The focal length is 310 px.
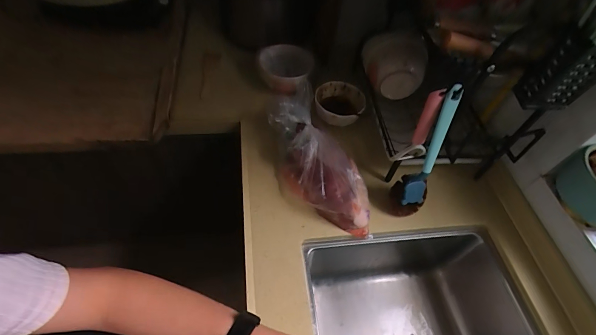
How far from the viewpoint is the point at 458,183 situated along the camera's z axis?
0.791m

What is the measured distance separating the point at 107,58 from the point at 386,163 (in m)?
0.784

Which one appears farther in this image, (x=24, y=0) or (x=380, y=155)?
(x=24, y=0)

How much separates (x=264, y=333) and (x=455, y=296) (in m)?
0.672

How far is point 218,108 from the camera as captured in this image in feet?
2.565

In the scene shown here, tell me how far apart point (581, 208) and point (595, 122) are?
0.159 metres

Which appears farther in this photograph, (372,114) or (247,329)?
(372,114)

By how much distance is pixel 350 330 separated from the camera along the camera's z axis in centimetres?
74.0

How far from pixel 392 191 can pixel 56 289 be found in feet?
1.833

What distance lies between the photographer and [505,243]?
0.668 meters

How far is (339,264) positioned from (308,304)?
0.835 ft

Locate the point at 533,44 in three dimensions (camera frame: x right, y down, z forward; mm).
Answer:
(424, -222, 561)

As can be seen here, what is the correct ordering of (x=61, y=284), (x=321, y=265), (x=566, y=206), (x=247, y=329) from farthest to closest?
(x=321, y=265) > (x=566, y=206) > (x=247, y=329) > (x=61, y=284)

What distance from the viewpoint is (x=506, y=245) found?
2.189 ft

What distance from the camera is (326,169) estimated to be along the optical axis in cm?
64.9

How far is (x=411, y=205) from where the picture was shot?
653 mm

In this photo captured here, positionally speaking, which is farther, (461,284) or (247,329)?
(461,284)

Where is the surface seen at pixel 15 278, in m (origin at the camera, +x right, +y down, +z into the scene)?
(-0.213, 0.084, 0.235)

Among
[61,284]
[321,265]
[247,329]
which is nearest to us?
[61,284]

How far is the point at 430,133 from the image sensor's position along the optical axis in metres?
0.584

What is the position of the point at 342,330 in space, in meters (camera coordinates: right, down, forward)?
(0.106, 0.388, 0.738)

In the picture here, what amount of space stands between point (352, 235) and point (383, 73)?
1.341 feet

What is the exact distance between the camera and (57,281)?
0.267 meters
